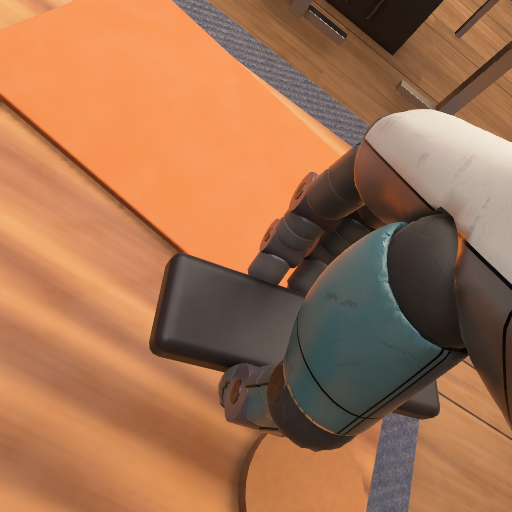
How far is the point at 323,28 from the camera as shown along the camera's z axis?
56.39 inches

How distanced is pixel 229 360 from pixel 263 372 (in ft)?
0.152

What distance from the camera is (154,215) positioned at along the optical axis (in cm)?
35.1

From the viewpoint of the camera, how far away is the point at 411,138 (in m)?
0.120

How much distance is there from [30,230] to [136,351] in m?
0.113

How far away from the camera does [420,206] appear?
4.06 inches

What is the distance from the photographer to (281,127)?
1.535 feet

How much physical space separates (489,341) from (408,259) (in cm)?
2.3

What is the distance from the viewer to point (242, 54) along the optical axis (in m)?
1.278

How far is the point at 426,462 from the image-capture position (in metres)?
0.997

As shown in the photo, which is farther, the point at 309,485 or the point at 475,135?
the point at 309,485

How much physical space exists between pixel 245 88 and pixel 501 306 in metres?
0.438

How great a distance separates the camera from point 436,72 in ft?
6.101

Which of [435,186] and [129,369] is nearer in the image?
[435,186]

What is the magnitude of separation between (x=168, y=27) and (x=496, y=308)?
0.465 m

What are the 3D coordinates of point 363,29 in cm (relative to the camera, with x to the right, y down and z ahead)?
(41.4, -87.3, 169.7)

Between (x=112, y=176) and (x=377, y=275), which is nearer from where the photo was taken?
(x=377, y=275)

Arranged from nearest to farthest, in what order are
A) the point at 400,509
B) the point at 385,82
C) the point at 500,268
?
the point at 500,268 → the point at 400,509 → the point at 385,82

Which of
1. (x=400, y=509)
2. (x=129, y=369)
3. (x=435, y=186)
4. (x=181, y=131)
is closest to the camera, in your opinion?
(x=435, y=186)

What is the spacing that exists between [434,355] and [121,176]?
0.307 meters

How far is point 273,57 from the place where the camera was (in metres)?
1.342

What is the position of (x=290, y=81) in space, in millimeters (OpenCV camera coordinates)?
(104, -528, 1332)

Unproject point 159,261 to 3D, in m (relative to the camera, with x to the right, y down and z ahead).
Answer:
(-0.076, 0.004, 0.345)
